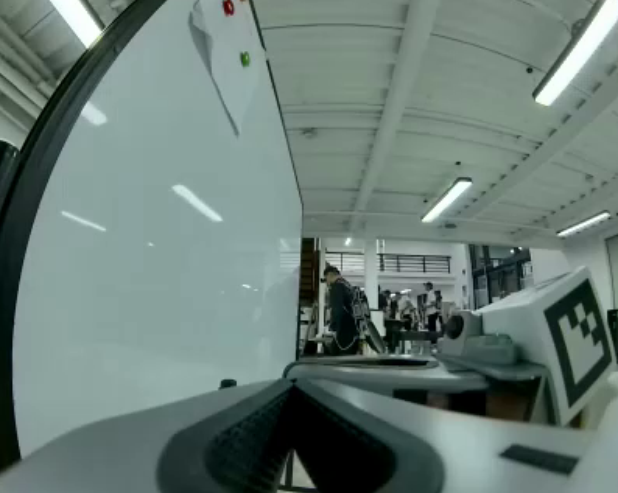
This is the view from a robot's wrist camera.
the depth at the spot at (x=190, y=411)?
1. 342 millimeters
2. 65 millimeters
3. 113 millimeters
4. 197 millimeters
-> 2
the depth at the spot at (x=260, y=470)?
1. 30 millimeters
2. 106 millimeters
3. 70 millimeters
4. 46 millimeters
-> 3
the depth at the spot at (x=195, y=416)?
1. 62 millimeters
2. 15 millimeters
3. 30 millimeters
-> 1
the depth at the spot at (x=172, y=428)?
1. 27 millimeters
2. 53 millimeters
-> 2
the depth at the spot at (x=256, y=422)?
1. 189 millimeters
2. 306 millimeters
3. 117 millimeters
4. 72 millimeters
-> 4
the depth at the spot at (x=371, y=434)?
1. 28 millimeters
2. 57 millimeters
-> 2
